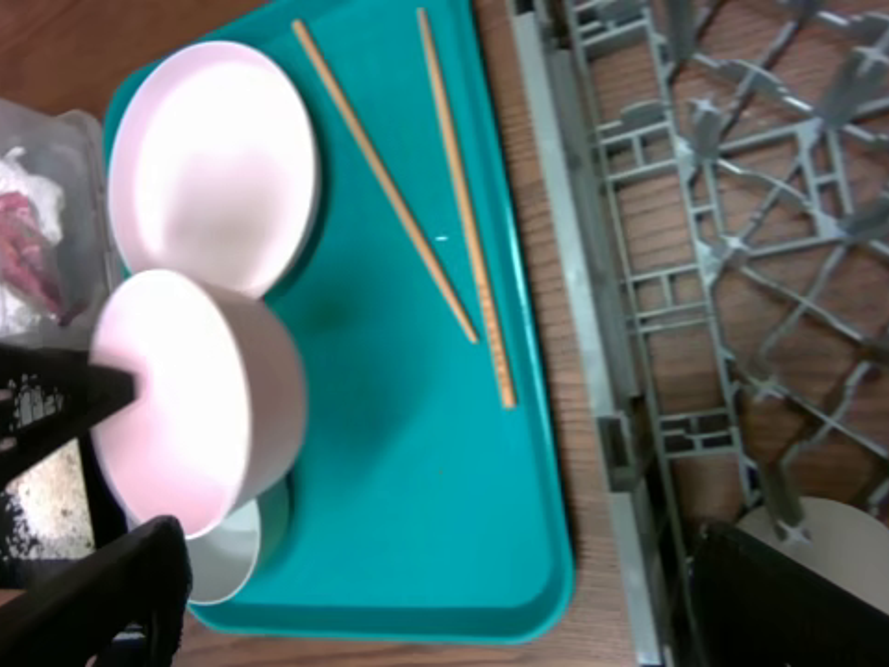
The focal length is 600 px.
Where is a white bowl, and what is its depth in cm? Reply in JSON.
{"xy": [197, 445], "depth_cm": 30.4}
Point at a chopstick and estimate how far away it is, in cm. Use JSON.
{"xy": [338, 99], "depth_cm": 38.0}
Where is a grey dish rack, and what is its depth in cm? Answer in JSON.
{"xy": [873, 182], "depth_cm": 26.1}
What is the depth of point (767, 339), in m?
0.28
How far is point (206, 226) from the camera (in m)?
0.43
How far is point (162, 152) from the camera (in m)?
0.44
